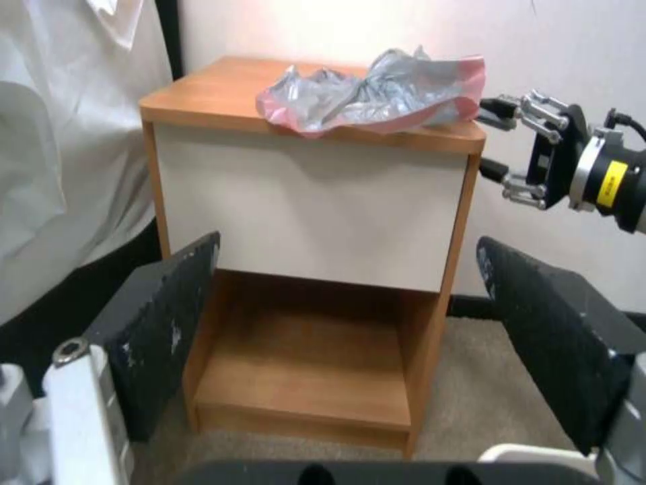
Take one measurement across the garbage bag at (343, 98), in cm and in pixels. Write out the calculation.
Physical span ≈ 23.8 cm
Edge pixels: (258, 112), (484, 76)
Span in pixels = √((484 − 258)² + (112 − 76)²) = 229 px
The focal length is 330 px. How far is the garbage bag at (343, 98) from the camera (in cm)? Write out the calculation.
Distance = focal length × physical span / span in pixels = 330 × 23.8 / 229 = 34.3 cm
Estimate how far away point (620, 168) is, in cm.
31.0
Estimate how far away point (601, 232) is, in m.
0.726
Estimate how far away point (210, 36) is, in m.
0.634
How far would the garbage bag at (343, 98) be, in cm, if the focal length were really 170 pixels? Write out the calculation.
Distance = focal length × physical span / span in pixels = 170 × 23.8 / 229 = 17.7 cm
